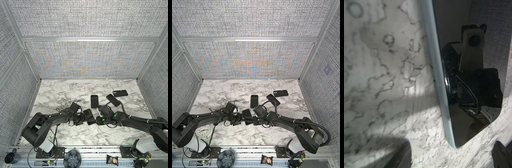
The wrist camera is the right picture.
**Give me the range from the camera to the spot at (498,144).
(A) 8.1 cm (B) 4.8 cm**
(A) 8.1 cm

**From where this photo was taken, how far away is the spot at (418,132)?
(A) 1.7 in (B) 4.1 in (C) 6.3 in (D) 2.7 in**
(B) 4.1 in

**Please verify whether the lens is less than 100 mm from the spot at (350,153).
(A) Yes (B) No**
(A) Yes

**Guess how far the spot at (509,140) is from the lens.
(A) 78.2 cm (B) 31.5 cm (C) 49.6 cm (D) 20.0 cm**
(B) 31.5 cm

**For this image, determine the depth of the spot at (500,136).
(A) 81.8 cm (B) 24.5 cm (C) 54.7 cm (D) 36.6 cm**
(B) 24.5 cm

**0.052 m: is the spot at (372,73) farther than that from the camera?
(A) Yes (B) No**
(A) Yes

